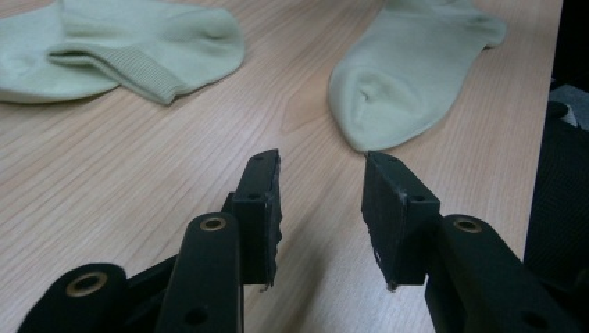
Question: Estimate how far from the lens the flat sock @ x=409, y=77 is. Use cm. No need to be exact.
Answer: Maybe 19 cm.

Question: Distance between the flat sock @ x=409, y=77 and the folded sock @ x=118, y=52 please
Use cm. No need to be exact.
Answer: My estimate is 17 cm.

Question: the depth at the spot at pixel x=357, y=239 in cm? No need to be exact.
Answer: I'd estimate 13 cm.

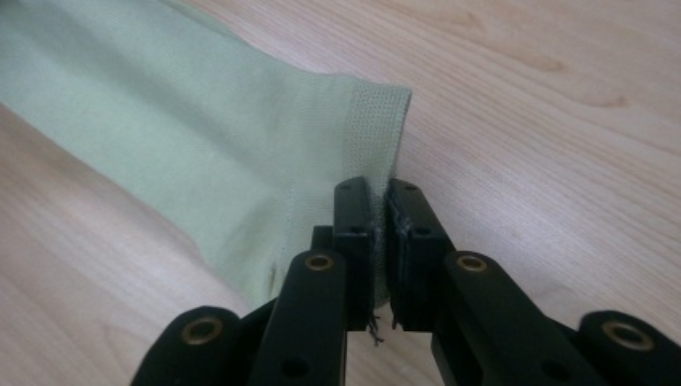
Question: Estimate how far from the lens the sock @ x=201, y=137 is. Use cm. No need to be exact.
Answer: Maybe 16 cm.

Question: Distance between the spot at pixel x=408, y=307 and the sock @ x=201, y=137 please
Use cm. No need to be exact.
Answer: My estimate is 12 cm.

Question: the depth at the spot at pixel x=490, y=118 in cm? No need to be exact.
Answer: I'd estimate 17 cm.

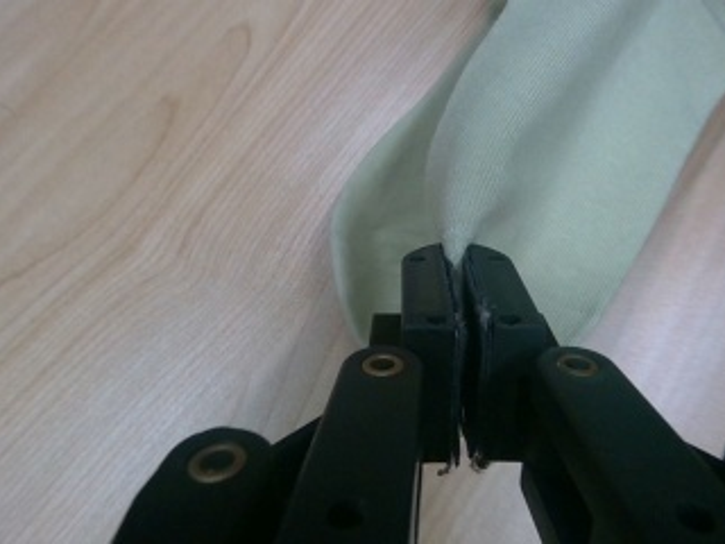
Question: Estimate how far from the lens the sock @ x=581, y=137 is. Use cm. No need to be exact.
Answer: Maybe 16 cm.

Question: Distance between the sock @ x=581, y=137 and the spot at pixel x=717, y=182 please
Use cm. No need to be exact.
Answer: My estimate is 6 cm.

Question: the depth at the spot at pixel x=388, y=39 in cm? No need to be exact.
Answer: I'd estimate 20 cm.

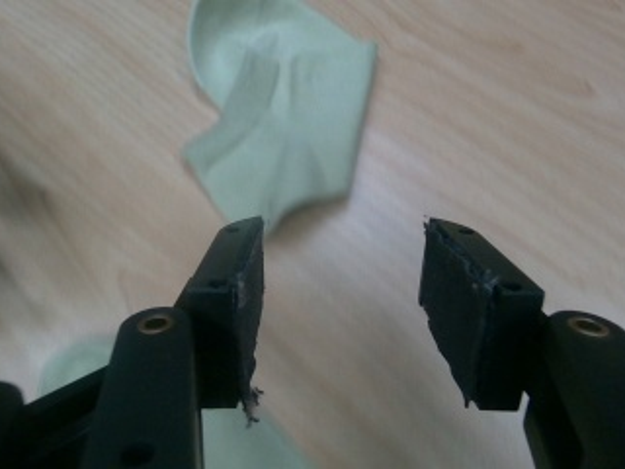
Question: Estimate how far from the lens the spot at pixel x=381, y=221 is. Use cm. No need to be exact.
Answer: Maybe 19 cm.

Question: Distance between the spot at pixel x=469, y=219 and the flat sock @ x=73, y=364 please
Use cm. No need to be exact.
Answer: My estimate is 18 cm.

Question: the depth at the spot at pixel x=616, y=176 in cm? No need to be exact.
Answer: I'd estimate 20 cm.

